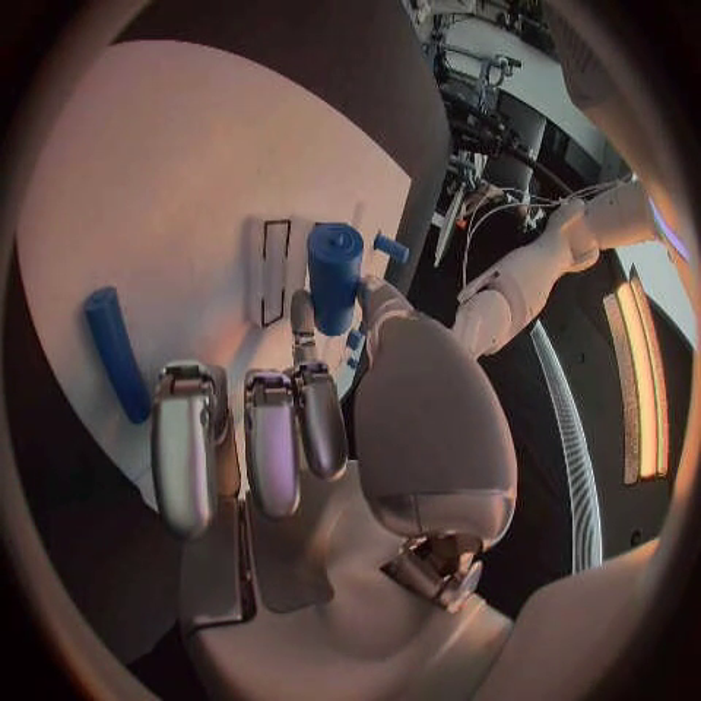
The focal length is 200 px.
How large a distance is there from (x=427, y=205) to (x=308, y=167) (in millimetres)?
436

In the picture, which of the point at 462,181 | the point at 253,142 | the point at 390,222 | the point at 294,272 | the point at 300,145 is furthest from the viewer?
the point at 462,181

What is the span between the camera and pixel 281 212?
0.349 feet

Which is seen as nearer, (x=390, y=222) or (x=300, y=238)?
(x=300, y=238)

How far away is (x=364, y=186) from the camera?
16.7 centimetres

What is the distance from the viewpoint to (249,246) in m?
0.098

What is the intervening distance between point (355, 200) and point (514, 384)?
2.075 metres

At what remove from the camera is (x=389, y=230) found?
269 mm

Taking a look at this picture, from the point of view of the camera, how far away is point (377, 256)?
0.884 ft

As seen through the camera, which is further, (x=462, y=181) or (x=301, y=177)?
(x=462, y=181)

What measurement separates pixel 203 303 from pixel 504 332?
0.386m

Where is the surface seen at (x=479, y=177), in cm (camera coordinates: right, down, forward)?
(94.1, -96.0, 98.3)

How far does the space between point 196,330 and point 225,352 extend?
0.088 ft

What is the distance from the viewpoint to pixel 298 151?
9.4 centimetres

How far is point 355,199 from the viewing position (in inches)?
6.51

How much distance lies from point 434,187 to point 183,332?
0.563 metres

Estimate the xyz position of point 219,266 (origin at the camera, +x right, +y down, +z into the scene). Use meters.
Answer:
(-0.065, -0.035, 0.088)

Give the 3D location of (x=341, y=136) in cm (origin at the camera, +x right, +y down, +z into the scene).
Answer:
(-0.2, -12.4, 11.2)

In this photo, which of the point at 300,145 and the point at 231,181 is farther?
the point at 300,145

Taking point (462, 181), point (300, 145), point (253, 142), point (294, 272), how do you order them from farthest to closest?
1. point (462, 181)
2. point (294, 272)
3. point (300, 145)
4. point (253, 142)

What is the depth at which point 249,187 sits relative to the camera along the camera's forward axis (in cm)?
8.1

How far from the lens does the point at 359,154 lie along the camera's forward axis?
5.45 inches

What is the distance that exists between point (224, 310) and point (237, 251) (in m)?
0.028
